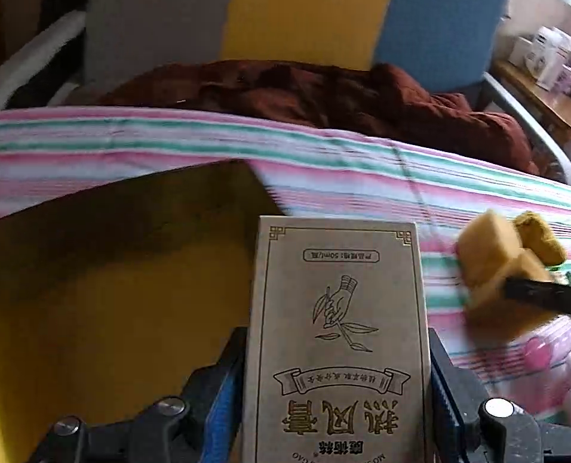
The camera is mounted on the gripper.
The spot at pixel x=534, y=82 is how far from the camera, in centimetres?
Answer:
104.1 centimetres, roughly.
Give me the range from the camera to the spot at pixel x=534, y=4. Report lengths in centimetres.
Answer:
I'd say 99.7 centimetres.
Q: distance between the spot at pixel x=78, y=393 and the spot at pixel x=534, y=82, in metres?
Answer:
roughly 1.499 metres
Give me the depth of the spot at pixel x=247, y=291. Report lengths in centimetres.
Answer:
Roughly 27.1 centimetres.
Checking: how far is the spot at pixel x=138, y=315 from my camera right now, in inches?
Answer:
The camera is 9.4 inches from the spot at pixel x=138, y=315.
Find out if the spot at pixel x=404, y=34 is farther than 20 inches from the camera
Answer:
Yes.
